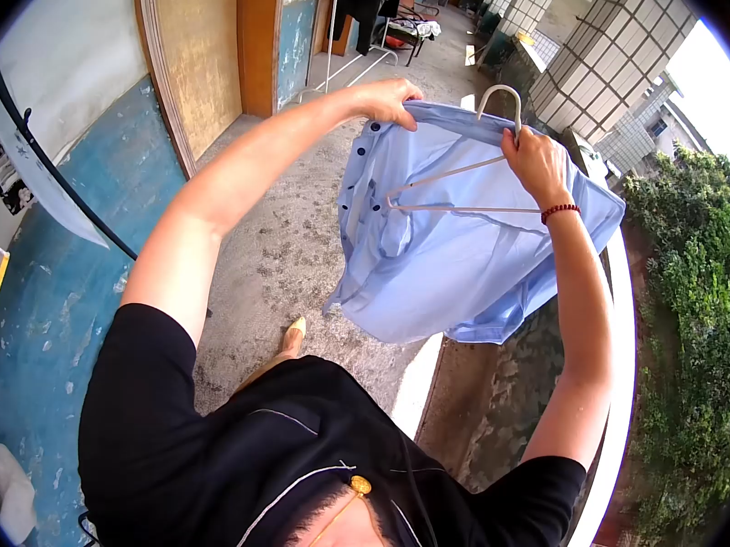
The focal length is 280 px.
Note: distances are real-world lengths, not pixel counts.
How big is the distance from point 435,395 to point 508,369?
1.421ft

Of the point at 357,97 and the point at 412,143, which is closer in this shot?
the point at 357,97

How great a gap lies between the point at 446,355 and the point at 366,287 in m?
0.988

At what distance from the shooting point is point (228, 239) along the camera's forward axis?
1404mm

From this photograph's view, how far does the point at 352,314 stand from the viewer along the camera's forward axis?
2.727 ft

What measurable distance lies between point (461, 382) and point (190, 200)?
5.239 ft

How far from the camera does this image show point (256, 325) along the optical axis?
130.7cm

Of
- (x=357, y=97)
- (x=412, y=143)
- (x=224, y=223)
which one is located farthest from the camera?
(x=412, y=143)

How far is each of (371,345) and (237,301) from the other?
73.5cm

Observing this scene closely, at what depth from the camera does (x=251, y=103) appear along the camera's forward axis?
64.99 inches

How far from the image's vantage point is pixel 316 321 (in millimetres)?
1381

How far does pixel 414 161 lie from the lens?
0.421 meters

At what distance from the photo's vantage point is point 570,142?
114.9 centimetres

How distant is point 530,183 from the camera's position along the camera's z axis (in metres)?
0.295

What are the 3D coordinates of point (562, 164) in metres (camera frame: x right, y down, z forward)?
(0.251, -0.141, 0.273)

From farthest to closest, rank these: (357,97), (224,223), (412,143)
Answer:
1. (412,143)
2. (357,97)
3. (224,223)

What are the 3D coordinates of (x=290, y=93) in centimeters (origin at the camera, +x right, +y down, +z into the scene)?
(-57.8, -143.4, 183.4)

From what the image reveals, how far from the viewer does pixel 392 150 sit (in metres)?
0.385

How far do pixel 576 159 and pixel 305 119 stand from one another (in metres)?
1.507

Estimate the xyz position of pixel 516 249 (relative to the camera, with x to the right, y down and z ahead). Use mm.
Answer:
(283, -46, 470)

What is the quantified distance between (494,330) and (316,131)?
1.975 ft
